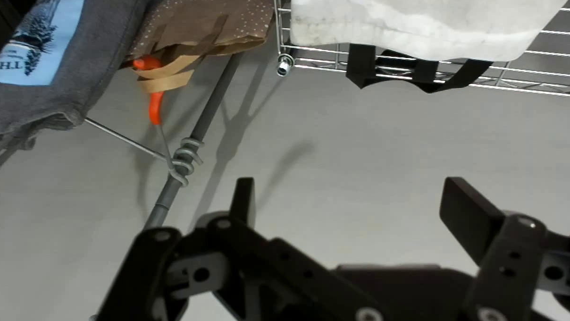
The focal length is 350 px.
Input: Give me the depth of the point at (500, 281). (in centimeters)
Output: 8.2 centimeters
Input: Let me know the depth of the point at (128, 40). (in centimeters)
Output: 54.2 centimeters
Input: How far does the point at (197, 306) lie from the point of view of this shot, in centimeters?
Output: 67.7 centimeters
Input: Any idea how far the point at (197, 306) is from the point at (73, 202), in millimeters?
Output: 503 millimeters
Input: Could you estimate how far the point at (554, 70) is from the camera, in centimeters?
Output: 49.2 centimeters
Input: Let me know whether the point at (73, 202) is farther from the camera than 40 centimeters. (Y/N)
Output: Y
